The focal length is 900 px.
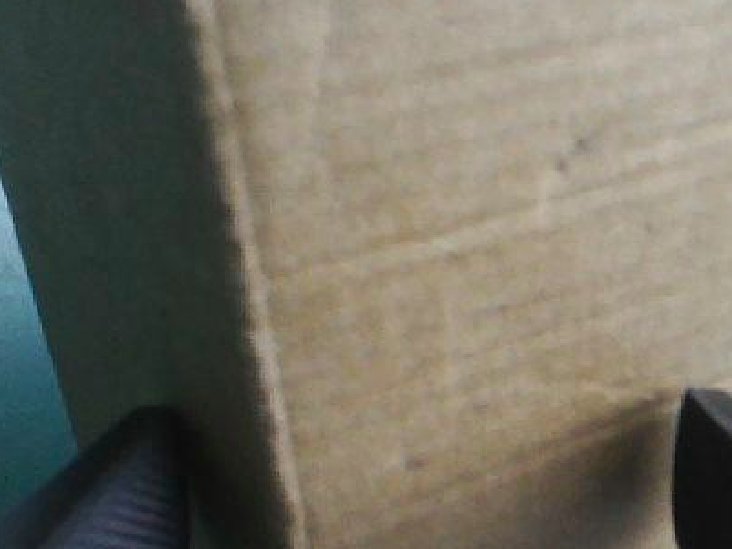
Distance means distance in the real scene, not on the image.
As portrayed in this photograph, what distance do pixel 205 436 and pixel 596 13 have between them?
0.068 metres

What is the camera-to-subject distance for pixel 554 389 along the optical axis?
113 mm

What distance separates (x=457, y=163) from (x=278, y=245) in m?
0.021

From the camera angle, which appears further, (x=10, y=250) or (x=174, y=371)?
(x=10, y=250)

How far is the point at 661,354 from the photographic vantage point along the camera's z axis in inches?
4.74

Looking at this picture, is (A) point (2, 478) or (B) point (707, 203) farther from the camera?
(A) point (2, 478)

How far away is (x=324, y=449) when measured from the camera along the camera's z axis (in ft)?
0.323

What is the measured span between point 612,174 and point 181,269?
0.051 metres

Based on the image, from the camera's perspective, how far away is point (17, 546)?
8.6cm

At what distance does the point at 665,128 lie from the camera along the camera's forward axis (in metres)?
0.107

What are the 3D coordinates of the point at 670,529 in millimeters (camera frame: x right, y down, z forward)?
(45, 38, 134)

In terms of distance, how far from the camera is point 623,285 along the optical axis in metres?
0.113

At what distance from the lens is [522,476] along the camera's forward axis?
0.115m

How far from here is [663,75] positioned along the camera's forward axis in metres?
0.105

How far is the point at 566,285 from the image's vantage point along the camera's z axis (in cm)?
10.8

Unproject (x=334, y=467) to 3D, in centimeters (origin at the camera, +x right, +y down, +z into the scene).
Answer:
(-0.3, 2.1, 10.0)

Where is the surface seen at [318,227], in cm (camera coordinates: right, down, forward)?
(-0.5, -0.5, 8.9)

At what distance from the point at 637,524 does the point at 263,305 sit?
0.235ft
